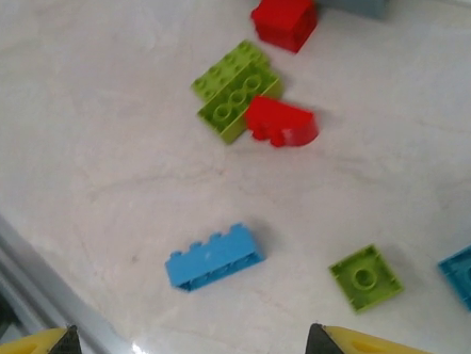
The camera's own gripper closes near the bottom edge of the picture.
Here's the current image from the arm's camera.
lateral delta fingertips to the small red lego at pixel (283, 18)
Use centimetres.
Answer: 7 centimetres to the right
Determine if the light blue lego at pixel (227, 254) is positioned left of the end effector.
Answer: Nope
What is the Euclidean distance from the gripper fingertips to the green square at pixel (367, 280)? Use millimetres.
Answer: Approx. 194 millimetres
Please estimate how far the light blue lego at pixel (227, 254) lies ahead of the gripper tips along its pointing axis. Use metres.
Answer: Approx. 0.16 metres
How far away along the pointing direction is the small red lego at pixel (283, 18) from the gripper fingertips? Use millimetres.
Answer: Approx. 284 millimetres
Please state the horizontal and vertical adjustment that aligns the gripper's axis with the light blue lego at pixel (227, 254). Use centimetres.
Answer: 3 centimetres to the right; 9 centimetres down
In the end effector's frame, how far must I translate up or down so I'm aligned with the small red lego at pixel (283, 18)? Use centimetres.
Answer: 5 centimetres up
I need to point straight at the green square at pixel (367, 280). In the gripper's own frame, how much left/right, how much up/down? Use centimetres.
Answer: 11 centimetres to the right; 9 centimetres down
